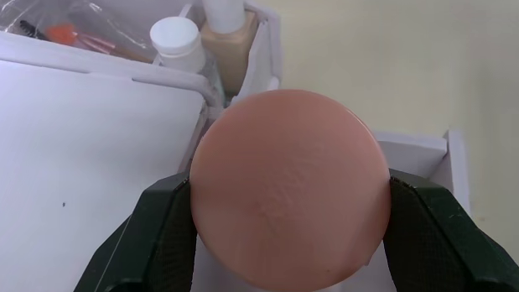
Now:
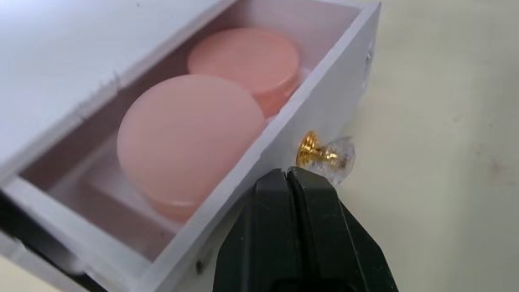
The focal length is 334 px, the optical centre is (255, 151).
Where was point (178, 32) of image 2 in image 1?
hidden
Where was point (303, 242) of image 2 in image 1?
on the gripper
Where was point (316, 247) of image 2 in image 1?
on the gripper
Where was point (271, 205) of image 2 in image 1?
on the gripper
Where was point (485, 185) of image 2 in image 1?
hidden
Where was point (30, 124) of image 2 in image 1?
out of view
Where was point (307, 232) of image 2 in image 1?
on the gripper
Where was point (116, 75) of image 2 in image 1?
out of view
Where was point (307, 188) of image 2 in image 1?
on the gripper
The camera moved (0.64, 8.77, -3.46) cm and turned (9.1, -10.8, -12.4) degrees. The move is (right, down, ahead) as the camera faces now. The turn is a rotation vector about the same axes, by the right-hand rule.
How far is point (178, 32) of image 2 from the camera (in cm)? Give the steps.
Same point in image 1: hidden, so can't triangulate
Estimated depth: about 12.3 cm
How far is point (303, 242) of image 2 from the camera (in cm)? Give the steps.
Same point in image 1: it moves with the camera, so can't triangulate
Estimated depth: about 6.5 cm
